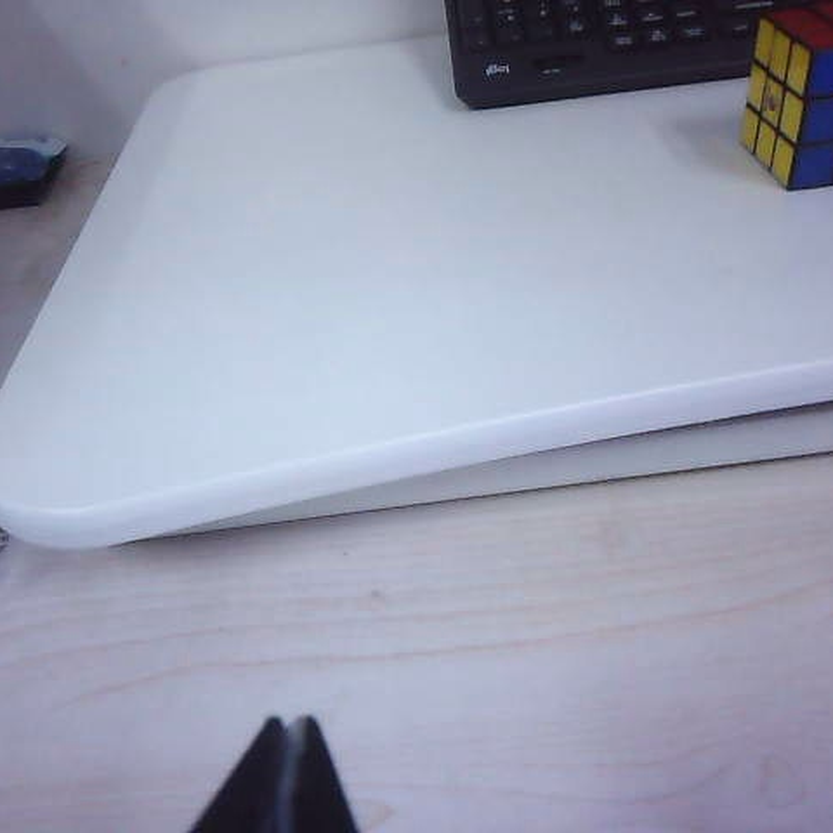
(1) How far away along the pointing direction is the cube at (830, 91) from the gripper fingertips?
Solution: 276mm.
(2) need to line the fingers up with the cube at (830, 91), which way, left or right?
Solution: Right for the cube at (830, 91).
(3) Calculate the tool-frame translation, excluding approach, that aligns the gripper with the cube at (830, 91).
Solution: You'd move 189mm right and 41mm up.
